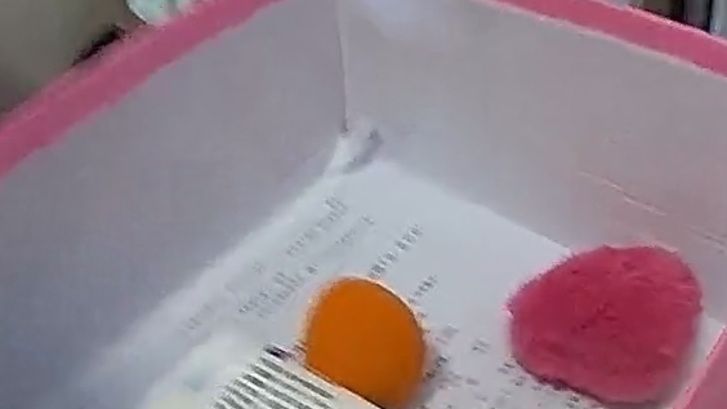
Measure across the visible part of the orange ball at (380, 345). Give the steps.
Real size: about 4.4 cm
Endpoints: (308, 307), (429, 371)
Size in pixels = sqrt((429 - 308)^2 + (371 - 307)^2) = 137 px
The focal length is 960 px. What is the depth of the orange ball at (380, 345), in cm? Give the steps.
Depth = focal length * real size / size in pixels = 960 * 4.4 / 137 = 30.8 cm
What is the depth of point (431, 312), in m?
0.353
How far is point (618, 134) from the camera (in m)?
0.318
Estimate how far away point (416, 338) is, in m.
0.308
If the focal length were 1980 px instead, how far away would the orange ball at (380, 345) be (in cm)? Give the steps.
Depth = focal length * real size / size in pixels = 1980 * 4.4 / 137 = 63.6 cm
